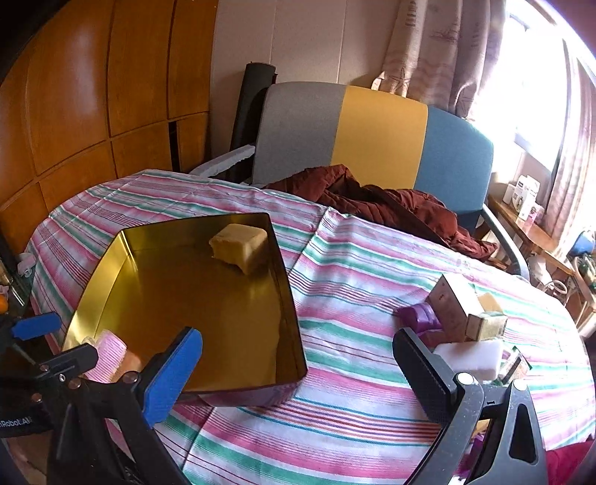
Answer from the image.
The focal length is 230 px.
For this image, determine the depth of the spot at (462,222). roughly 32.8in
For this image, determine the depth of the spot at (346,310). roughly 11.5in
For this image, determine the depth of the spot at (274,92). roughly 34.1in
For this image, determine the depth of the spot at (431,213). roughly 21.1in
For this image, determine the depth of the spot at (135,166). roughly 32.7in
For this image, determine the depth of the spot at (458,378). roughly 2.4in
